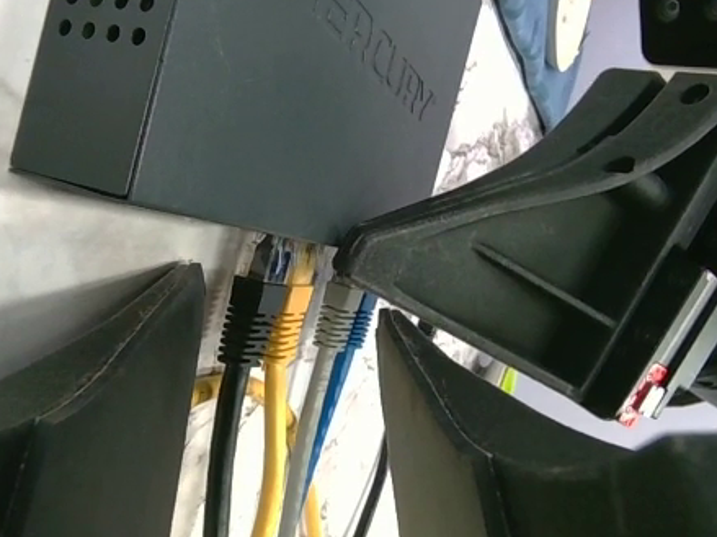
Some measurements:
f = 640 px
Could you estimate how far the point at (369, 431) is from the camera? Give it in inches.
approximately 13.1 in
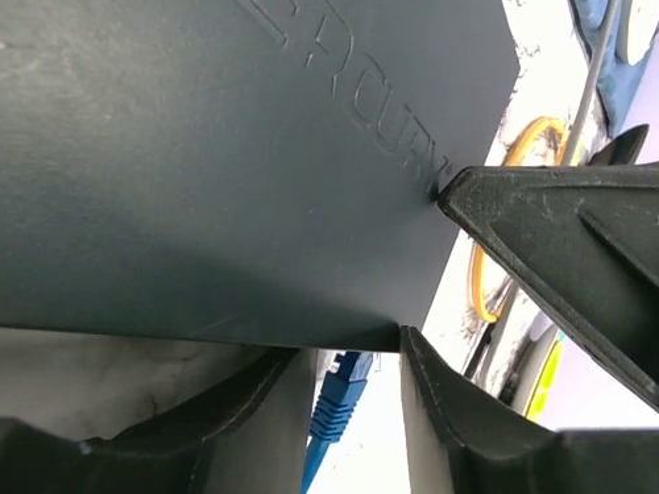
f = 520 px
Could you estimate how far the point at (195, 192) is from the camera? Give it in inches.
approximately 2.8 in
